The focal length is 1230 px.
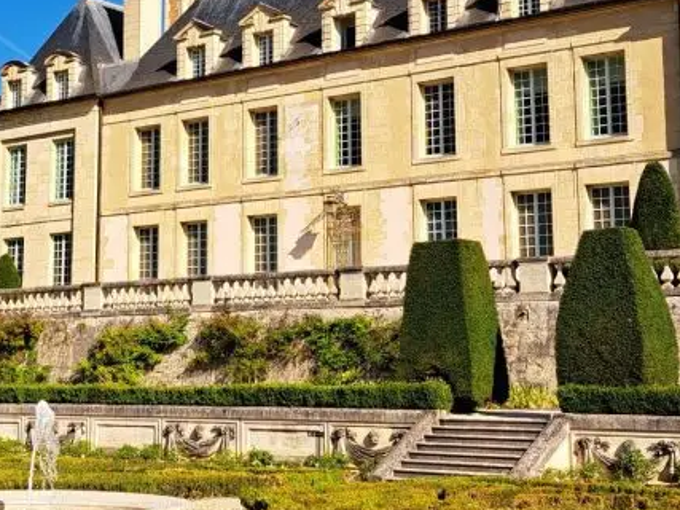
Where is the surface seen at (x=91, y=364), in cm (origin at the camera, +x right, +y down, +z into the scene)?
(-497, 217, 2476)

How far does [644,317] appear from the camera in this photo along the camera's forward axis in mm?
17140

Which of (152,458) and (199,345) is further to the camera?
(199,345)

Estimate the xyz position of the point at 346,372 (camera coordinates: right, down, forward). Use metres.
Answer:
(0.11, 2.04, 21.61)

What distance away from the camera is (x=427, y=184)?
27.3 meters

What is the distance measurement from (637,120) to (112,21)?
1802cm

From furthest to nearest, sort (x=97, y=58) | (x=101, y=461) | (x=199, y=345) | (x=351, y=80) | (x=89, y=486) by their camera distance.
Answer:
1. (x=97, y=58)
2. (x=351, y=80)
3. (x=199, y=345)
4. (x=101, y=461)
5. (x=89, y=486)

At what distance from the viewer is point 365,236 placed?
2807 centimetres

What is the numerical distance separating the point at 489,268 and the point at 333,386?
4.24m

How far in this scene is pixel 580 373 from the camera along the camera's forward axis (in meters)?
17.2

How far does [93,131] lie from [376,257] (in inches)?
388

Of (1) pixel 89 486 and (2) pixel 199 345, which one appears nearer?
(1) pixel 89 486

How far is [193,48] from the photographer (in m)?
31.9

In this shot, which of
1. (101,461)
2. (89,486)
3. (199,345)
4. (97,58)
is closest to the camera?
(89,486)

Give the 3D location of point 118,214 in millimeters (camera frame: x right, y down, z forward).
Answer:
(-5836, -1078, 32434)

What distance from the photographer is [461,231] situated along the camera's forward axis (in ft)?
87.7

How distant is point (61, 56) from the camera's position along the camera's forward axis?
113 ft

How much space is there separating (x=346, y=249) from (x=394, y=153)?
249 centimetres

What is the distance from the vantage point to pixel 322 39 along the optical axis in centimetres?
2952

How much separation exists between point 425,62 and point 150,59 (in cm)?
928

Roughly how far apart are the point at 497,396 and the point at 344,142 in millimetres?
10396

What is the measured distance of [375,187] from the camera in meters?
28.1

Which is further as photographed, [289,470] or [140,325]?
[140,325]
